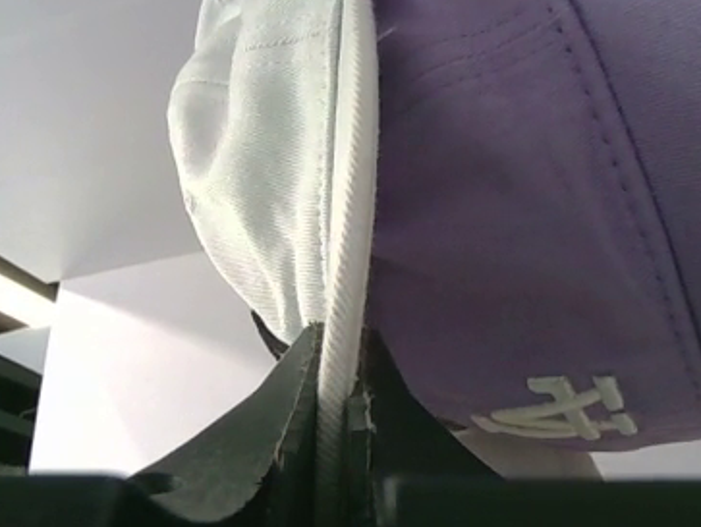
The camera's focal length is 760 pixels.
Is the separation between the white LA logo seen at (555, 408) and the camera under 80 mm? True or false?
False
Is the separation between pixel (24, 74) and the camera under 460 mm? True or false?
False
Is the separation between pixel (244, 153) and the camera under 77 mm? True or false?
False
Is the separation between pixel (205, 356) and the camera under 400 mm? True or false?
False
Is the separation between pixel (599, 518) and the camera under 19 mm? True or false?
False
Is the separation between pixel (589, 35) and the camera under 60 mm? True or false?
False
